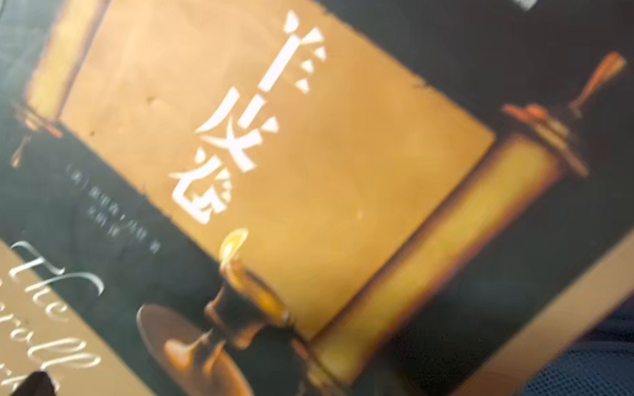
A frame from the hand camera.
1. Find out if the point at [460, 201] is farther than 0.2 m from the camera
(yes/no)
No
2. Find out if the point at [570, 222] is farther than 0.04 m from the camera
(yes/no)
Yes
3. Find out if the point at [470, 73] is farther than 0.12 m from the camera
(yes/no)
No
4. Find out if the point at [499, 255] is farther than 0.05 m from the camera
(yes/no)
Yes
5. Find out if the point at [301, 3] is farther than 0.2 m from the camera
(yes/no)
No
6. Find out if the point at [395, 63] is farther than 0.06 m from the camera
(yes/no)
Yes
